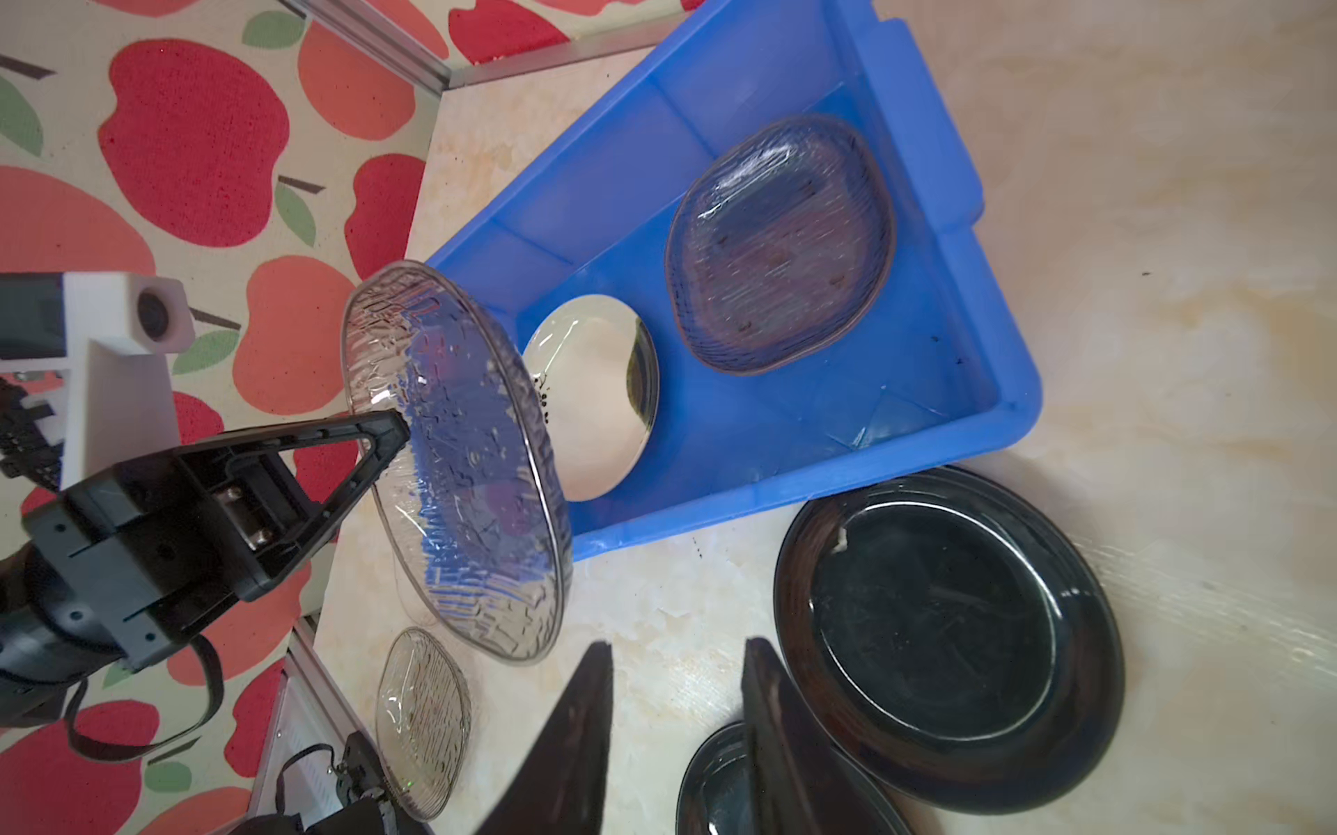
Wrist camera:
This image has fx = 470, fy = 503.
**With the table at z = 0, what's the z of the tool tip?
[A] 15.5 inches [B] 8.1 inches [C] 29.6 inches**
[B]

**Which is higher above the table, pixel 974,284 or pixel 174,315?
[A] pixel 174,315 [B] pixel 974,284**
[A]

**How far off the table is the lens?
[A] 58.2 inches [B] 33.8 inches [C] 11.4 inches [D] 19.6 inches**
[C]

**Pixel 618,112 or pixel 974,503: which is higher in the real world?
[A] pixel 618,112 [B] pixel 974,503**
[A]

